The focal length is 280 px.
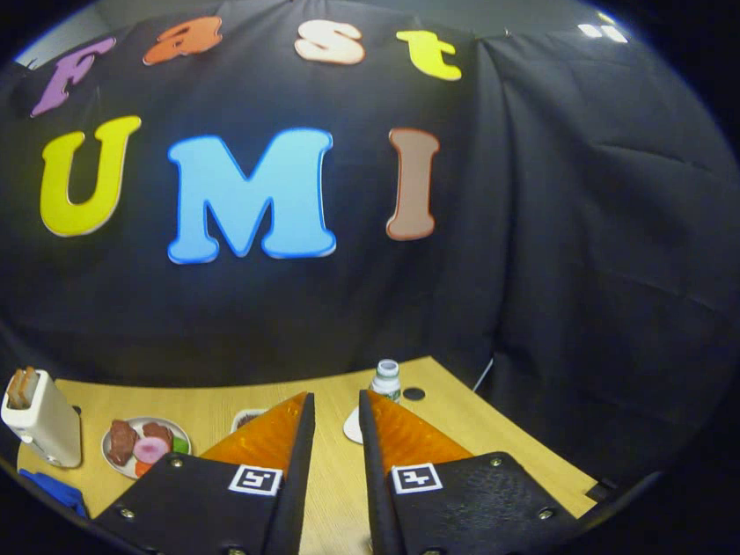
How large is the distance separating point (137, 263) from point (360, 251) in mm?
488

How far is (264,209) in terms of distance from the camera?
1.674 ft

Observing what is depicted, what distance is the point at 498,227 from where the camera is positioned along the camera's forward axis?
80.5 centimetres

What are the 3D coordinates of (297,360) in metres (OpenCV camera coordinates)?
(-0.175, 0.237, 0.661)

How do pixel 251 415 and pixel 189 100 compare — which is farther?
pixel 251 415

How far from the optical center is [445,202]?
70.0 centimetres

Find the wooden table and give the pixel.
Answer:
(475, 433)

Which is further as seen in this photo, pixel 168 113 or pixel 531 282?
pixel 531 282

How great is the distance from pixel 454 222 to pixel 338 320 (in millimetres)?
425

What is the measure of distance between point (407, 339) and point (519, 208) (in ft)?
1.885

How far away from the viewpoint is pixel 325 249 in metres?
0.596

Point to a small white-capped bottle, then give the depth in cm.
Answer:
[386, 379], 52.4 cm

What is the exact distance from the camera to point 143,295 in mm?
446

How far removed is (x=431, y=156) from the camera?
2.093 feet

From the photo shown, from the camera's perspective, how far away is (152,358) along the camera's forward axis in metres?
0.489

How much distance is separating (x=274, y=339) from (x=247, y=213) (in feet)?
1.085

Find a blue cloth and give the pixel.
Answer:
[54, 490]

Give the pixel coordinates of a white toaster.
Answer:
(41, 419)

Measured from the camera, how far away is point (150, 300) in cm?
45.5

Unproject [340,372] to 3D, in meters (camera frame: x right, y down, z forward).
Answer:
(-0.075, 0.298, 0.734)

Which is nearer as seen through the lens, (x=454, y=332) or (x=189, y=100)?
(x=189, y=100)

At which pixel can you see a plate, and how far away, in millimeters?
(352, 428), 520 millimeters
